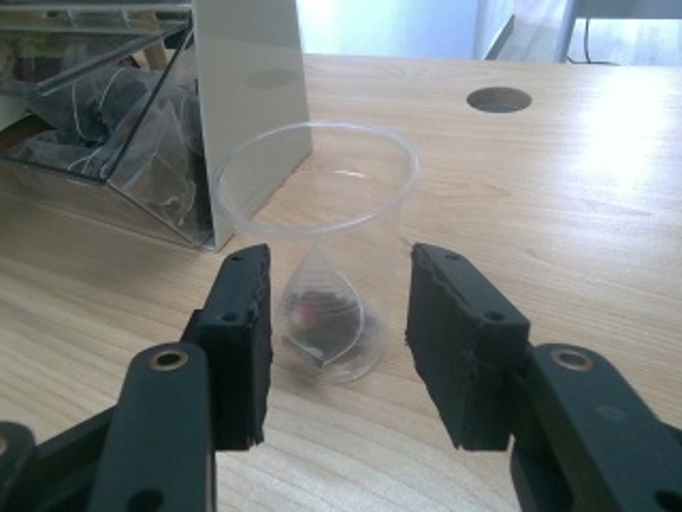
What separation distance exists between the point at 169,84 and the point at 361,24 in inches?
68.89

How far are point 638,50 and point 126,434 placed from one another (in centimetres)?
236.7

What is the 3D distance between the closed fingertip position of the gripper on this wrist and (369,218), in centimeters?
3.1

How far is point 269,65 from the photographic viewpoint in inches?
10.76

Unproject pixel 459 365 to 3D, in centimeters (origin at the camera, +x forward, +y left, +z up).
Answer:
(8.4, -2.1, -1.9)

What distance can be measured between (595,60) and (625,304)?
2031 millimetres

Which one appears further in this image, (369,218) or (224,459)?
(224,459)

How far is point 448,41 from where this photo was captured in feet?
5.588

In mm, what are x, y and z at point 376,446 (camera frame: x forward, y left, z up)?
(179, -13, -74)

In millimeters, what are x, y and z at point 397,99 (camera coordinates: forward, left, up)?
(408, -48, 137)

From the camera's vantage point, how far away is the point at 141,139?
0.674 feet

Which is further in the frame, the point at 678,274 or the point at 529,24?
the point at 529,24

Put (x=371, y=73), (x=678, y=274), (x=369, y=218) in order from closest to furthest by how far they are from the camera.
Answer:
(x=369, y=218)
(x=678, y=274)
(x=371, y=73)

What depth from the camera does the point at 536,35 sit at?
7.150 ft

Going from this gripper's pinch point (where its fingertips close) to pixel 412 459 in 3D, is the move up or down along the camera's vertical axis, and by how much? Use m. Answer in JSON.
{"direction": "down", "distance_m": 0.068}

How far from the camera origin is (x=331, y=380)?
202 millimetres

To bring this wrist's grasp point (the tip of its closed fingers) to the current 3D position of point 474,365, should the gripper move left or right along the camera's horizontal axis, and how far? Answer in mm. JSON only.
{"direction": "right", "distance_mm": 23}

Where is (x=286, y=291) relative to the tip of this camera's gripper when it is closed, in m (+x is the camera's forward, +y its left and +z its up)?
(0.046, 0.018, -0.004)

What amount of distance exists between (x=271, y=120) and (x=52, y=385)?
0.194 m

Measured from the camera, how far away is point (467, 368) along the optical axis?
8.0 cm

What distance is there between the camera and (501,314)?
0.079 metres

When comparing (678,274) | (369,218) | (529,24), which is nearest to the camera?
(369,218)

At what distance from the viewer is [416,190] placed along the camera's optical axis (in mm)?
303

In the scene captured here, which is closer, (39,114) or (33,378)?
(33,378)

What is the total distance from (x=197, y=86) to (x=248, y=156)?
0.258ft

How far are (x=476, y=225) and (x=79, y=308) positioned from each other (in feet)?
0.751

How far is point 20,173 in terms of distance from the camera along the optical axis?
0.274 metres
